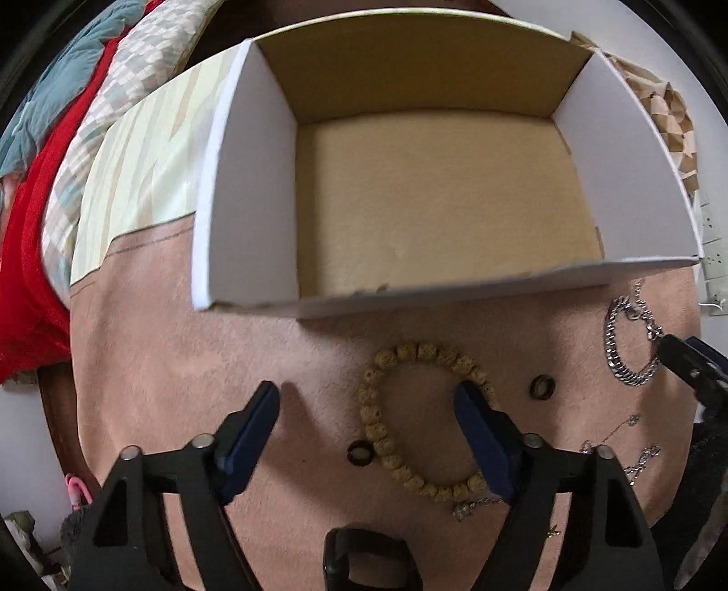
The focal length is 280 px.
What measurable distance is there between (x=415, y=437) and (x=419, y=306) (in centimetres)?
6.2

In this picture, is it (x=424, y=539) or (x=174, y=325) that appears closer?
(x=424, y=539)

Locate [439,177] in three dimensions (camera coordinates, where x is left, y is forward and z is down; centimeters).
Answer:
(-3.8, 12.9, -6.7)

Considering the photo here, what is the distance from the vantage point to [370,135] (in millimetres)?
135

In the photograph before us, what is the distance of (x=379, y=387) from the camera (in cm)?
12.5

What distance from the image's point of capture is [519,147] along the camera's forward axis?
125mm

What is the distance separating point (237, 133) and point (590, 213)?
0.183 meters

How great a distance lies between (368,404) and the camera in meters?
0.124

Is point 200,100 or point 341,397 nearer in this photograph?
point 341,397

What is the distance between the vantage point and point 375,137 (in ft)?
0.441

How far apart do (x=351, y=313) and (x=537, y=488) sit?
0.103 m

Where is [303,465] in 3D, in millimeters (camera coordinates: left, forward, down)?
(32, 126, 81)

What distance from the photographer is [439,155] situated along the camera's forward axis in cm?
12.9

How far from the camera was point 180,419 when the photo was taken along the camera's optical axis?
5.34 inches

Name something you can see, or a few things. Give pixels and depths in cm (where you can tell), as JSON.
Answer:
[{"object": "beaded bracelet", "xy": [378, 437]}, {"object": "open box", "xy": [255, 182], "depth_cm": 9.0}]

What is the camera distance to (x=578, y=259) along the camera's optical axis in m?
0.118

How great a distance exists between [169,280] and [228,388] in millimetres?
80
